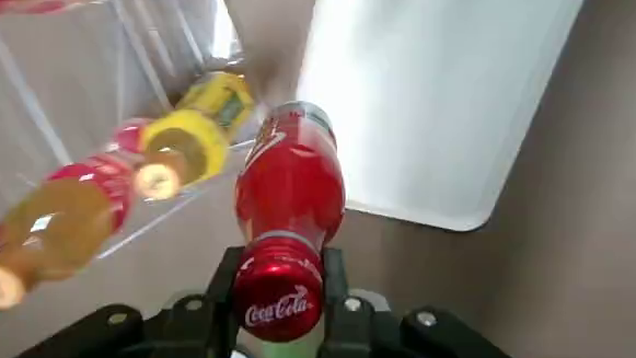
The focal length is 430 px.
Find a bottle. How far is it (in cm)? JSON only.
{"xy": [288, 182], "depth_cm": 17.5}
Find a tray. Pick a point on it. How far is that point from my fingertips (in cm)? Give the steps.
Where the fingertips would meet: pixel (285, 270), depth ≈ 15.6 cm
Tray: pixel (449, 27), depth ≈ 45.5 cm
Ahead = object depth - fingertip depth = 45.5 - 15.6 = 29.9 cm
Right of the fingertips ≈ 16.0 cm
Down from the fingertips ≈ -16.4 cm
Total distance = √(ahead² + right² + down²) = √(29.9² + 16.0² + (-16.4)²) = 37.7 cm
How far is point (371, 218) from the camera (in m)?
0.54
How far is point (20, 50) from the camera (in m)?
0.49
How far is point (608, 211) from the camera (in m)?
0.52
